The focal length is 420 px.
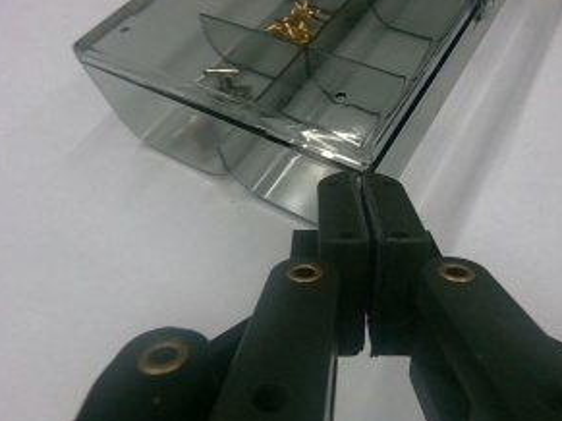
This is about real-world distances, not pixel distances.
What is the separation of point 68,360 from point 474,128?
7.07 inches

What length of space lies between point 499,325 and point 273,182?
0.10 meters

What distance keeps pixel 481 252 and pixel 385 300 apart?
82 mm

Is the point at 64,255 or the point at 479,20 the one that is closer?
the point at 479,20

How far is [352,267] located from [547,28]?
0.20m

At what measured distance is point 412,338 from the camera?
3.13 inches

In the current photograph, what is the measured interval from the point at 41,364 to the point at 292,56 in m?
0.15

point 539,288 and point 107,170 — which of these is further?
point 107,170

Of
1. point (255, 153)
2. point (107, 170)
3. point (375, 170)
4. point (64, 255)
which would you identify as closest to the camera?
point (375, 170)

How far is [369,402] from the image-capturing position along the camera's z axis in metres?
0.12

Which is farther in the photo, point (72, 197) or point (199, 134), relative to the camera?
point (72, 197)

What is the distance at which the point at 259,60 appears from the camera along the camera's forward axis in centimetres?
20.2

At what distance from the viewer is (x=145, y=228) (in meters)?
0.17

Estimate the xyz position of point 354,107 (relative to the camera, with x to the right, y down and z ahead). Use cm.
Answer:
(3.4, -4.7, 18.9)

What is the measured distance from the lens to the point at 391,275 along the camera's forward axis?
78mm

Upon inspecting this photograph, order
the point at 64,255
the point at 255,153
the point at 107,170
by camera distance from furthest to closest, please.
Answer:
1. the point at 107,170
2. the point at 64,255
3. the point at 255,153

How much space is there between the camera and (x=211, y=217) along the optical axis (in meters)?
0.17

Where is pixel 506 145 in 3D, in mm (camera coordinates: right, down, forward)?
(95, -27, 167)

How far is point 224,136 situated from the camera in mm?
144

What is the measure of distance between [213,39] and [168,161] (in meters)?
0.07

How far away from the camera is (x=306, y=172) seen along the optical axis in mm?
132

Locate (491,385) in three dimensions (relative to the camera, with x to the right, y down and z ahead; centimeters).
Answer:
(2.6, 2.2, 4.9)

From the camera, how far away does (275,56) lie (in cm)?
19.5
